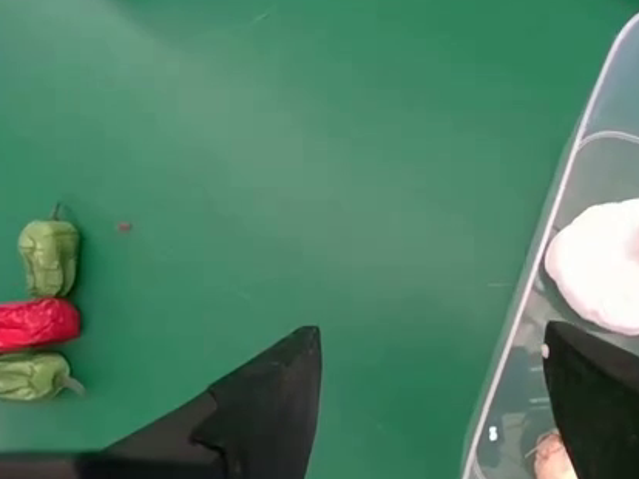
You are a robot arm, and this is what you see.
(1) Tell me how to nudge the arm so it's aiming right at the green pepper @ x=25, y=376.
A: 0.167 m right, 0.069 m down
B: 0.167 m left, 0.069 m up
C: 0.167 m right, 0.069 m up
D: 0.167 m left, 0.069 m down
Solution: D
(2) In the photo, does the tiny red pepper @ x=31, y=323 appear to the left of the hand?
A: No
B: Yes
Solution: B
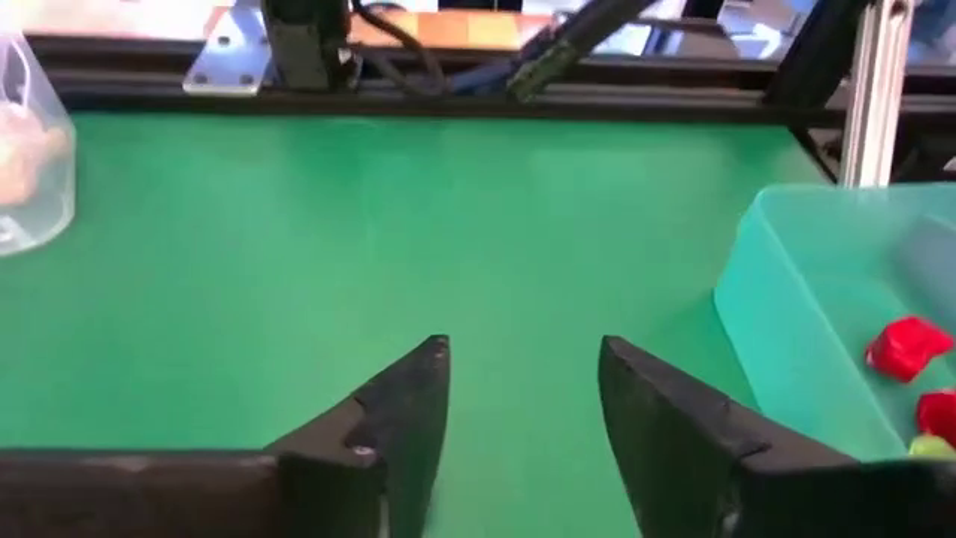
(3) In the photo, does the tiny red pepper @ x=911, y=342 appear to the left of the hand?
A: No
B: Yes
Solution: A
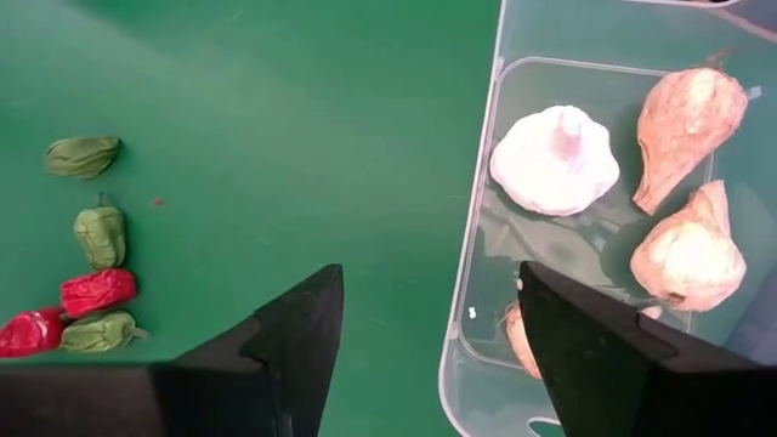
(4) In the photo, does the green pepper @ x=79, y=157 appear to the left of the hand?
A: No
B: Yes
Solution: B
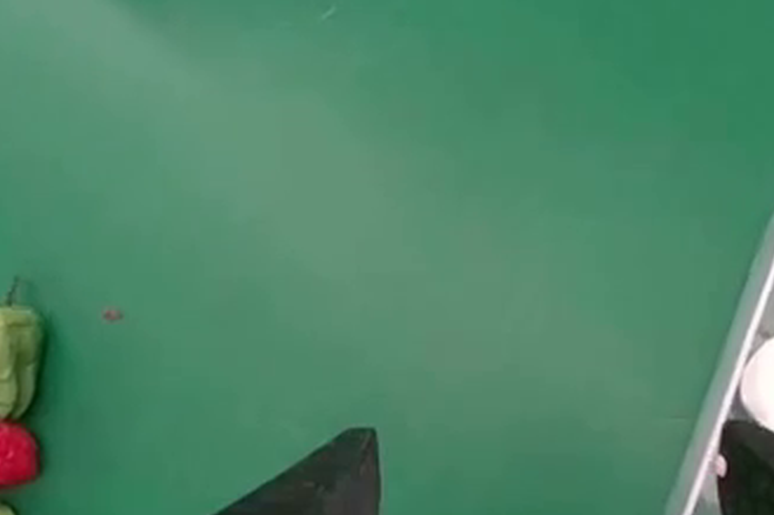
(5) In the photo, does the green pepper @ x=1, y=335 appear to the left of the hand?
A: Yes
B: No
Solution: A
